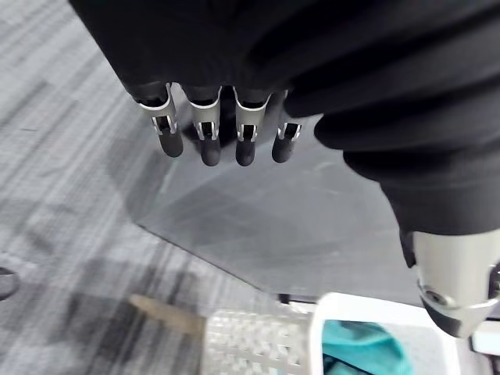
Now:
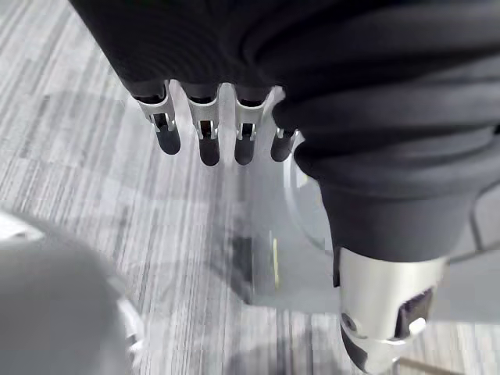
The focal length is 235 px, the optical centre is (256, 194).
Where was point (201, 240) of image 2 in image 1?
[113, 150]
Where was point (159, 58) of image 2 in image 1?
on the gripper
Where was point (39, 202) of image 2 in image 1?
out of view
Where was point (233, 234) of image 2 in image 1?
[149, 161]
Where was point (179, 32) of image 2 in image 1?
on the gripper
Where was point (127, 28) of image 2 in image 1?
on the gripper
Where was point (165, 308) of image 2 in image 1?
[46, 185]
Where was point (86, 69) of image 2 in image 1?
out of view
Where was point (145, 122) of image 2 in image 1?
hidden
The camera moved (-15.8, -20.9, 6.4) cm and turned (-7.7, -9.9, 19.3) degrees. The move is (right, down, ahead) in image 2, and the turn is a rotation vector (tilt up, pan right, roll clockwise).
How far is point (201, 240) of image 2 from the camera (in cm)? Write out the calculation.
Match in image 1: (113, 150)
Lens distortion: small
Corrected for the turn = (113, 150) rotated by (7.7, 9.9, -19.3) degrees = (150, 163)
Disparity in y = 163 − 240 = -77 px
Pixels from centre = 163 − 194 = -31 px
Depth = (focal length × move down − pixels from centre × move ahead) ÷ disparity = (235 × (-20.9) − (-31) × 6.4) ÷ (-77) = (-4911.5 − (-198.4)) ÷ (-77) = -4713.1 ÷ (-77) = 61.2 cm
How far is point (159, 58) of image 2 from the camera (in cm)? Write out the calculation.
Match in image 1: it moves with the camera, so can't triangulate
Estimated depth ≈ 7.0 cm
